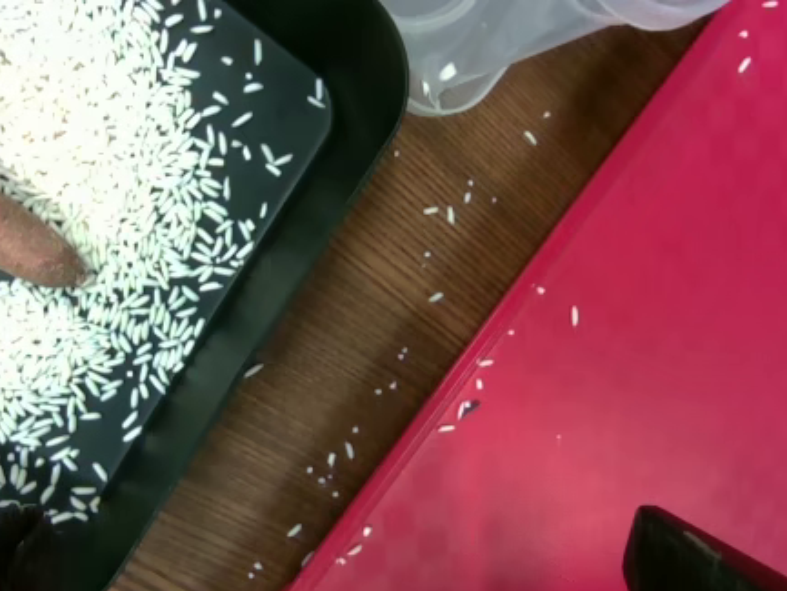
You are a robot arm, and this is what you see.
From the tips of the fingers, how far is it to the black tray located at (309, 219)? 10.4 centimetres
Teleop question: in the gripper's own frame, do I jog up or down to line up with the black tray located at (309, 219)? up
